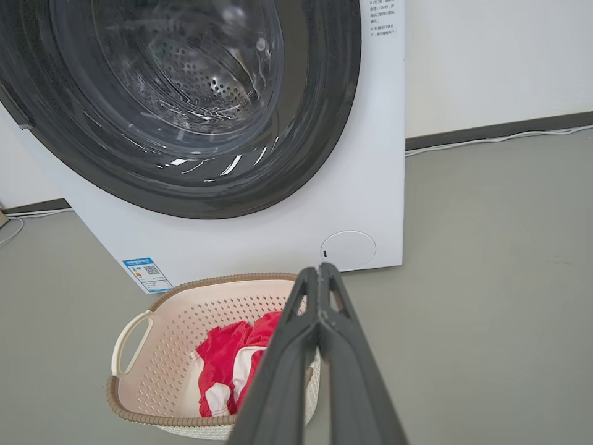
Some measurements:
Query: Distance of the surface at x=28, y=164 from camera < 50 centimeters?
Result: no
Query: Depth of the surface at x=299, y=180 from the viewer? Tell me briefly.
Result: Seen from the camera, the surface at x=299, y=180 lies at a depth of 52.5 centimeters.
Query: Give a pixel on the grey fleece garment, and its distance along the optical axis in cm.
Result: I don't see the grey fleece garment anywhere in the frame.
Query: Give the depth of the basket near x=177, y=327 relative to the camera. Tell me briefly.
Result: From where the picture was taken, the basket near x=177, y=327 is about 57.8 centimeters away.
